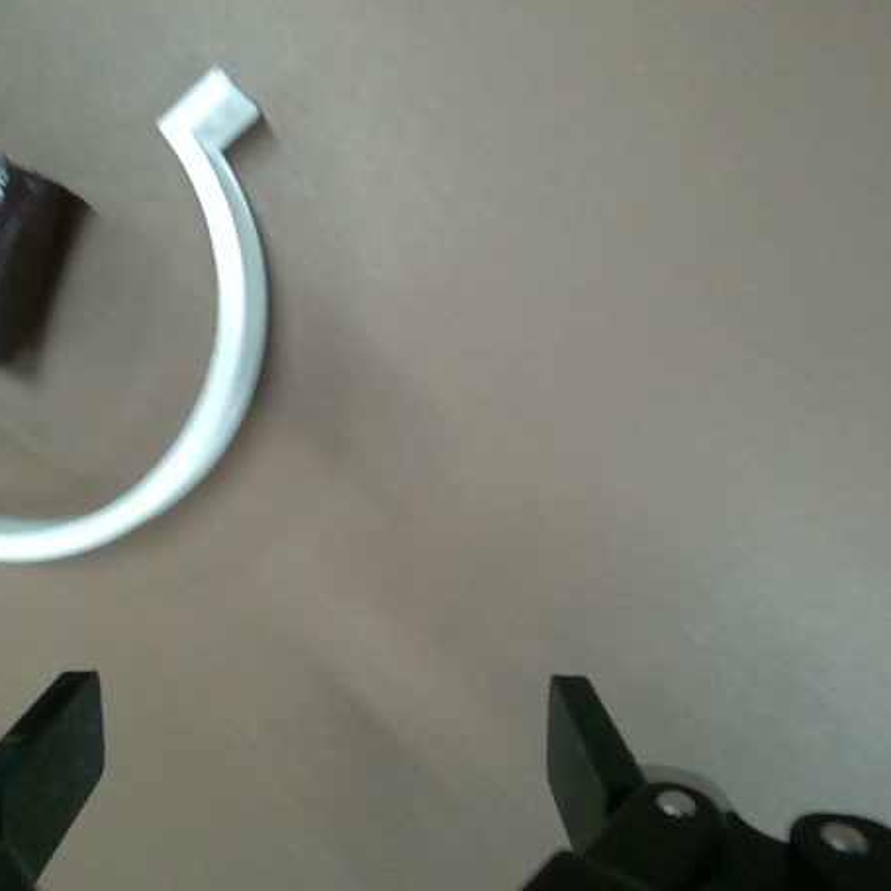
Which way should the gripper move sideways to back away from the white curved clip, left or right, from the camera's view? Right.
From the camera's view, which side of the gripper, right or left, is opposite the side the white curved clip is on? Right.
